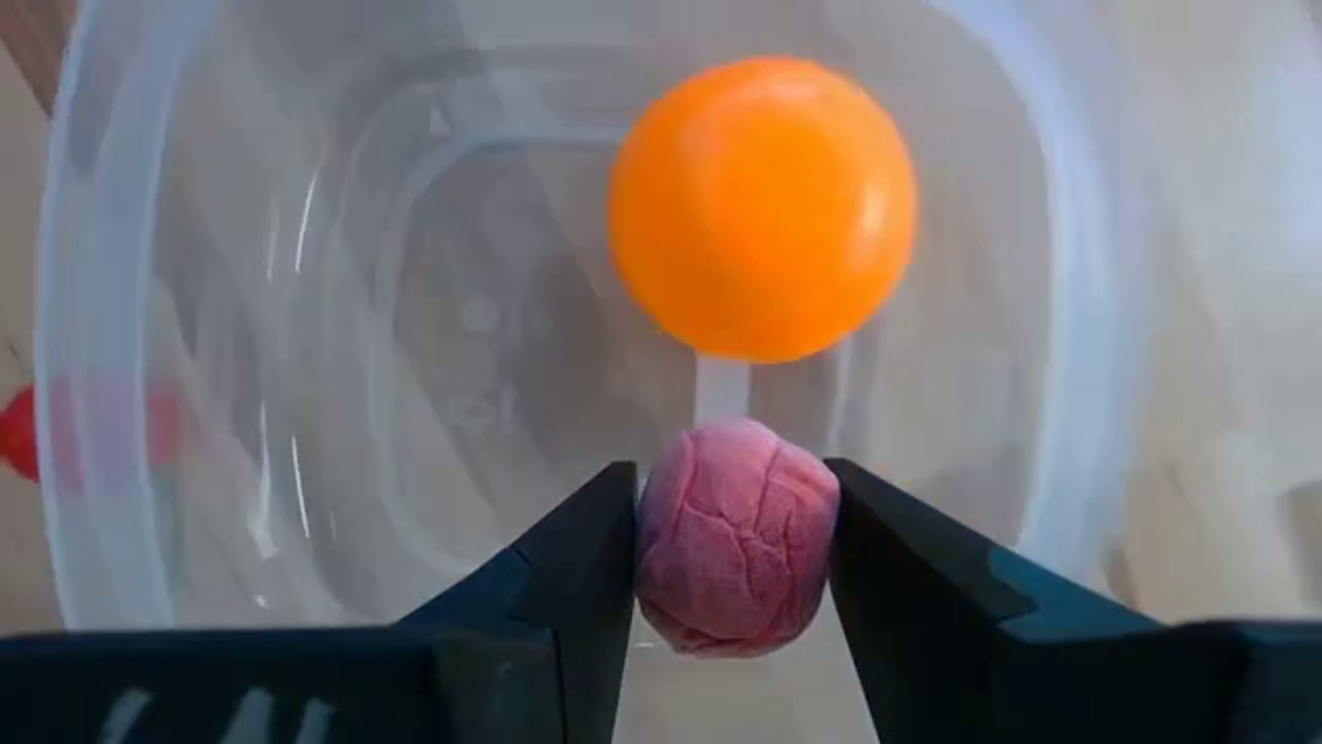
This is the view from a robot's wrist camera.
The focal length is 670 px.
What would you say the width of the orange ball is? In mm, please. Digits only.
51

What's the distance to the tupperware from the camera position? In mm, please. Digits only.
146

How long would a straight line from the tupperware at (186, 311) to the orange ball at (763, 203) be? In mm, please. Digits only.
130

